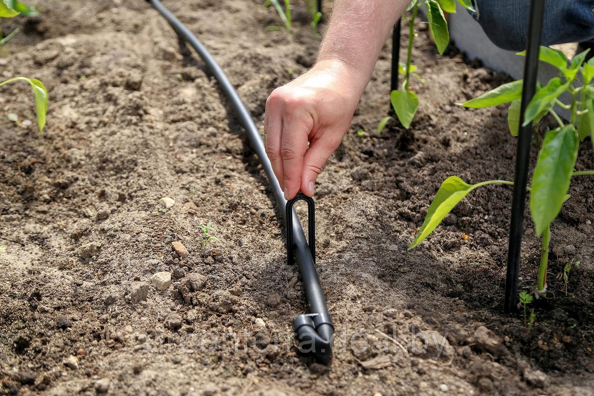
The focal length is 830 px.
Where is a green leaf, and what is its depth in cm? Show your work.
Location: (552, 176)
Endpoints: (537, 234), (568, 125)
Apparent size = sqrt((568 - 537)**2 + (234 - 125)**2) = 113 px
Real size ~ 12.5 cm
Distance = focal length * real size / apparent size = 830 * 12.5 / 113 = 91.8 cm
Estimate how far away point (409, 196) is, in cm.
131.7
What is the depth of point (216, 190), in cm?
134.7
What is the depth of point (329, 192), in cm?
134.3
